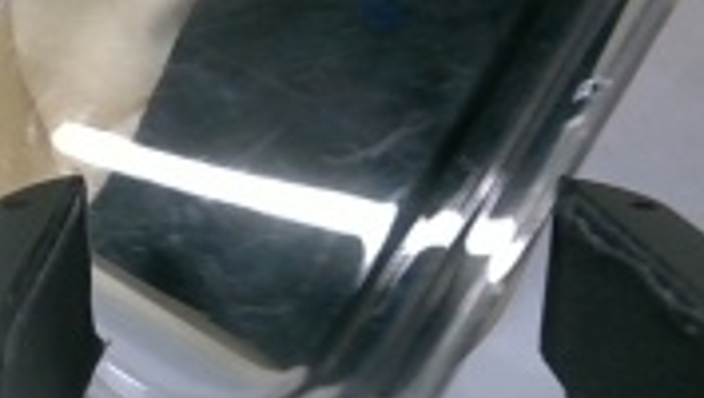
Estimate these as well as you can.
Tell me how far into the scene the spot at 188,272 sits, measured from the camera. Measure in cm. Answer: About 12.6 cm
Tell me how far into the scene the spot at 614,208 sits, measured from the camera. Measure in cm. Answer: About 9.4 cm
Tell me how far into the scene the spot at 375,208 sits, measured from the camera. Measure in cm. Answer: About 11.8 cm
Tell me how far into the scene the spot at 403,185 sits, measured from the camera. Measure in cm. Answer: About 11.8 cm
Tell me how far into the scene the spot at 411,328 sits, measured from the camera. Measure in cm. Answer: About 11.2 cm
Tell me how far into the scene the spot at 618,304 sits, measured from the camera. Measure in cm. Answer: About 8.7 cm
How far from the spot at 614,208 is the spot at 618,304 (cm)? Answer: About 1.2 cm
